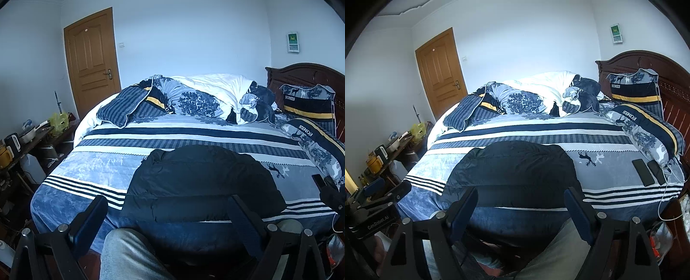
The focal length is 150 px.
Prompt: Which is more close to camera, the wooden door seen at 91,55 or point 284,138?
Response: Point 284,138

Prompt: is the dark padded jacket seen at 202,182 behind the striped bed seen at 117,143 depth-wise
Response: No

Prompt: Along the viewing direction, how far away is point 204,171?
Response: Roughly 44.8cm

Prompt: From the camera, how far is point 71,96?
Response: Roughly 215.4cm

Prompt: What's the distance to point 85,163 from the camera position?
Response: Roughly 66.1cm

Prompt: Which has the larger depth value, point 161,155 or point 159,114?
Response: Point 159,114

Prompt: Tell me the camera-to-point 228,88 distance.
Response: Roughly 111.2cm

